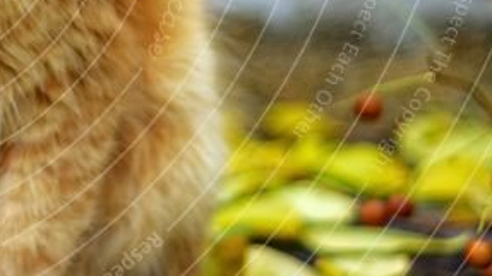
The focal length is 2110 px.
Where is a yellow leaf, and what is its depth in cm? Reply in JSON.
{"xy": [378, 240], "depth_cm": 114.3}
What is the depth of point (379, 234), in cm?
115.6
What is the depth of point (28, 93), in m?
0.969
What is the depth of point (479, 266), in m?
1.100
